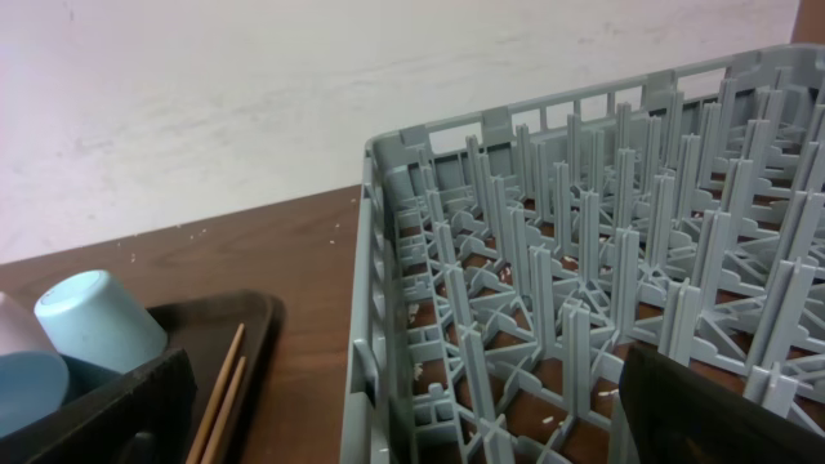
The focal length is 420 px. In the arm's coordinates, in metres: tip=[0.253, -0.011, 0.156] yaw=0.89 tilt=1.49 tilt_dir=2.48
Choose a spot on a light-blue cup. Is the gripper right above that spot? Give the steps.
Light-blue cup: pixel (105, 333)
Spot straight below the gripper: below the picture
Offset right in the picture ~ -0.282 m
Offset up in the picture ~ 0.190 m
Picture right, in the arm's axes = (cos(yaw), sin(yaw)) = (cos(0.89), sin(0.89)) = (0.629, 0.777)
Picture up, in the arm's axes = (-sin(yaw), cos(yaw)) = (-0.777, 0.629)
Move = offset right * picture right + offset up * picture up = -0.282 * (0.629, 0.777) + 0.190 * (-0.777, 0.629) = (-0.325, -0.100) m
New position = tip + move = (0.253, -0.011) + (-0.325, -0.100) = (-0.072, -0.111) m
Length of the move = sqrt((-0.325)**2 + (-0.100)**2) = 0.340 m
Lined up (within 0.02 m)? 0.340 >= 0.02, so no
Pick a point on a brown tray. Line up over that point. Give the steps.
Brown tray: pixel (199, 322)
Spot straight below the gripper: below the picture
Offset right in the picture ~ -0.245 m
Offset up in the picture ~ 0.243 m
Picture right, in the arm's axes = (cos(yaw), sin(yaw)) = (cos(0.89), sin(0.89)) = (0.629, 0.777)
Picture up, in the arm's axes = (-sin(yaw), cos(yaw)) = (-0.777, 0.629)
Move = offset right * picture right + offset up * picture up = -0.245 * (0.629, 0.777) + 0.243 * (-0.777, 0.629) = (-0.343, -0.038) m
New position = tip + move = (0.253, -0.011) + (-0.343, -0.038) = (-0.090, -0.049) m
Length of the move = sqrt((-0.343)**2 + (-0.038)**2) = 0.345 m
Lined up before moving (within 0.02 m)? 0.345 >= 0.02, so no
